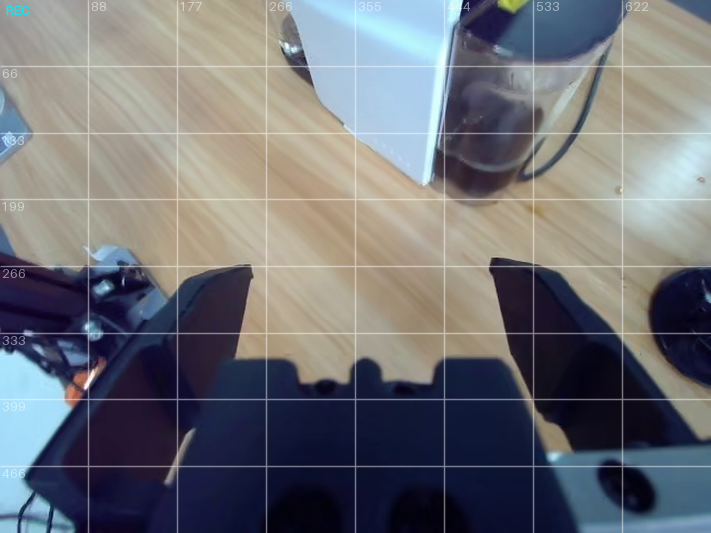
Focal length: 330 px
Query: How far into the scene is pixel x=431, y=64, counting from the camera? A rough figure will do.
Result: Around 22 centimeters
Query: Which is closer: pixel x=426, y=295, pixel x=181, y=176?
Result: Pixel x=426, y=295
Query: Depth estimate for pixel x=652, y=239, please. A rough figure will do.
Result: Around 31 centimeters
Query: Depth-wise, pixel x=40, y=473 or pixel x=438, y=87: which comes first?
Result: Pixel x=40, y=473
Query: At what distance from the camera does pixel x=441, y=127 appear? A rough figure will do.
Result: Around 27 centimeters
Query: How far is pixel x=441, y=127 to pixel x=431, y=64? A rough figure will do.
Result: Around 6 centimeters
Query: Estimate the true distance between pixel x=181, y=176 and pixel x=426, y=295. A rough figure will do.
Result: Around 32 centimeters
